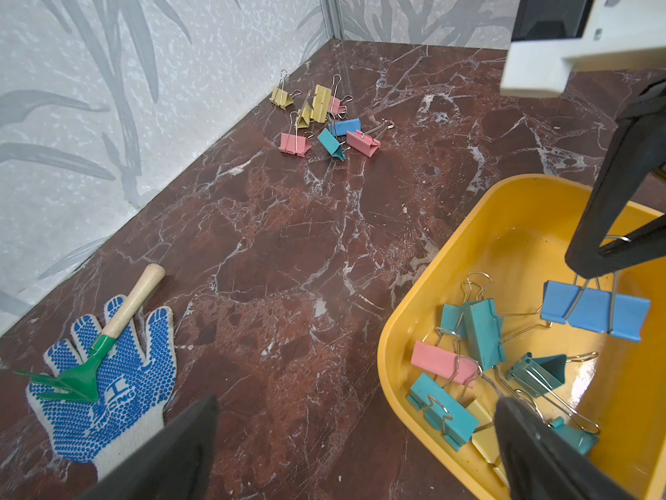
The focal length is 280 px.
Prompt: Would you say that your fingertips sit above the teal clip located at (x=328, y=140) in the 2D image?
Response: No.

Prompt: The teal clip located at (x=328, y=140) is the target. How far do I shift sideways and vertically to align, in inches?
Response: Go 1.5 inches to the left and 1.3 inches up.

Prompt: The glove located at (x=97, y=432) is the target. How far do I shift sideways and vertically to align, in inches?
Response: Go 9.7 inches to the left and 7.1 inches down.

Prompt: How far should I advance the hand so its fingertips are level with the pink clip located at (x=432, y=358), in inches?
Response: About 4.3 inches along the axis.

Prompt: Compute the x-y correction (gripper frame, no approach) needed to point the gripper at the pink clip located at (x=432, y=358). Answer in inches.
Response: Aligning the claw with the pink clip located at (x=432, y=358) in the gripper's own frame takes 2.6 inches to the right and 3.6 inches down.

